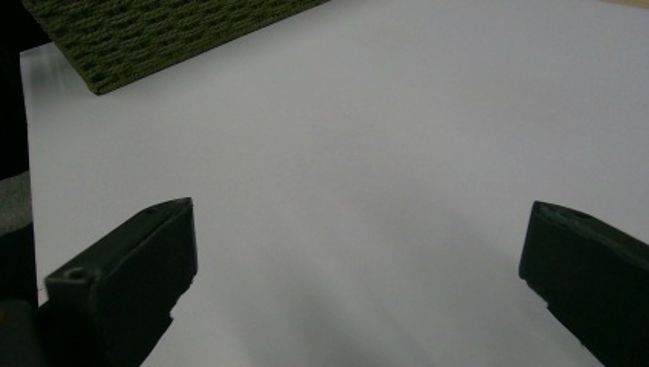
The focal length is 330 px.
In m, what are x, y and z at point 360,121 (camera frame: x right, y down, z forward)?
(0.026, -0.045, 0.244)

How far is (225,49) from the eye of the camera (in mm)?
358

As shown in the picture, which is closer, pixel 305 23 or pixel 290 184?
pixel 290 184

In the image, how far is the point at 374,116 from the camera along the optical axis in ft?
0.802

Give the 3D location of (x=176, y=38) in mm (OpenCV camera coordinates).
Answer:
(-149, -146, 334)

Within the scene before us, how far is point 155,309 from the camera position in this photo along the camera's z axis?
7.2 cm

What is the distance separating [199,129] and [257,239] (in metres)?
0.126

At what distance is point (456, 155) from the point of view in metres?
0.208

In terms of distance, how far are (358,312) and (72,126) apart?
30.3 cm

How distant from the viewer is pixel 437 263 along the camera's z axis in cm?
16.1

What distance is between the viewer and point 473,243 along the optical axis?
16.5 centimetres

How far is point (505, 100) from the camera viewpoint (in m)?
0.237

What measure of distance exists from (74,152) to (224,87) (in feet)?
0.437

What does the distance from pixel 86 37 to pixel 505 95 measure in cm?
35.3

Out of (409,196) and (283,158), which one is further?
(283,158)

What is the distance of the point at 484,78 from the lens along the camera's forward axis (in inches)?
10.18

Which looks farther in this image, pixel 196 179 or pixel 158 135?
pixel 158 135
